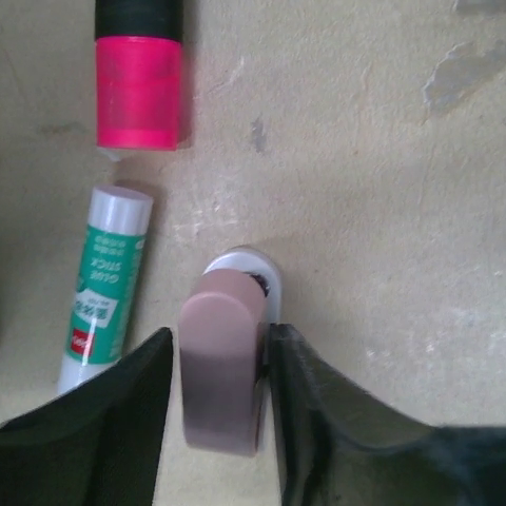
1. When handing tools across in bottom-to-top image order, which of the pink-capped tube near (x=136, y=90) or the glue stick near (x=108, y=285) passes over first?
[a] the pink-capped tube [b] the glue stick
b
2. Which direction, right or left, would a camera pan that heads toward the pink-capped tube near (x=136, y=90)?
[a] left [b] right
a
